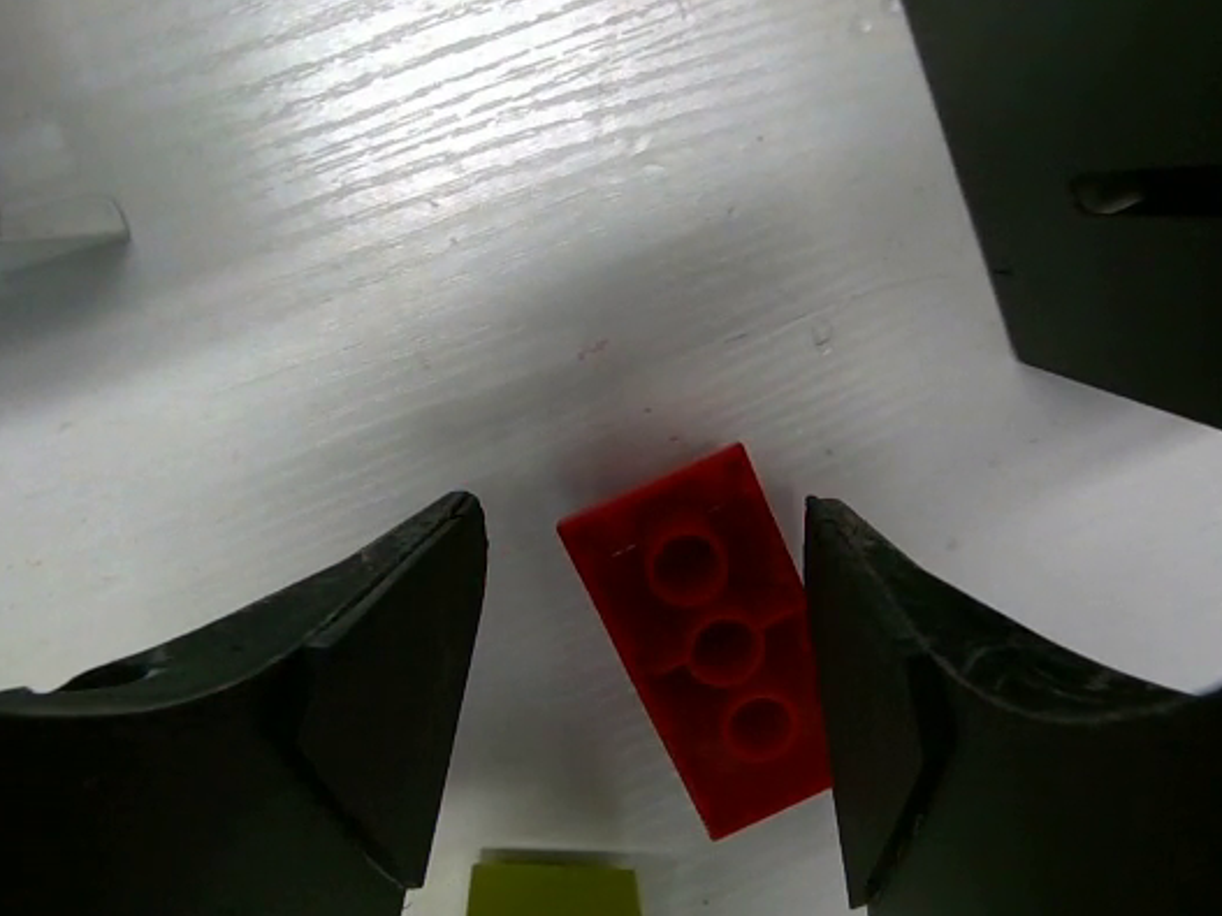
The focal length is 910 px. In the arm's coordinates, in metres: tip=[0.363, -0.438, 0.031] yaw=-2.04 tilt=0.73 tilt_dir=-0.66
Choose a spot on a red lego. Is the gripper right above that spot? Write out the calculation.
Red lego: at (682, 562)
Going straight down, the gripper lands at: (640, 516)
Offset right in the picture: about 0.006 m
Offset up in the picture: about -0.007 m
Picture right, in the arm's axes = (cos(yaw), sin(yaw)) = (cos(-2.04), sin(-2.04)) = (-0.452, -0.892)
Picture up, in the arm's axes = (-sin(yaw), cos(yaw)) = (0.892, -0.452)
Move = offset right * picture right + offset up * picture up = 0.006 * (-0.452, -0.892) + (-0.007) * (0.892, -0.452) = (-0.009, -0.002) m
Goal = tip + move = (0.363, -0.438) + (-0.009, -0.002) = (0.354, -0.440) m
Length of the move = sqrt((-0.009)^2 + (-0.002)^2) = 0.009 m
Lined up (within 0.02 m)? 0.009 < 0.02, so yes
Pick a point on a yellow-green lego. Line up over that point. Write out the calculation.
Yellow-green lego: at (534, 914)
Going straight down, the gripper lands at: (640, 516)
Offset right in the picture: about -0.019 m
Offset up in the picture: about -0.075 m
Picture right, in the arm's axes = (cos(yaw), sin(yaw)) = (cos(-2.04), sin(-2.04)) = (-0.452, -0.892)
Picture up, in the arm's axes = (-sin(yaw), cos(yaw)) = (0.892, -0.452)
Move = offset right * picture right + offset up * picture up = -0.019 * (-0.452, -0.892) + (-0.075) * (0.892, -0.452) = (-0.058, 0.051) m
Goal = tip + move = (0.363, -0.438) + (-0.058, 0.051) = (0.305, -0.387) m
Length of the move = sqrt((-0.058)^2 + 0.051^2) = 0.077 m
Lined up before the move (within 0.02 m)? 0.077 >= 0.02, so no
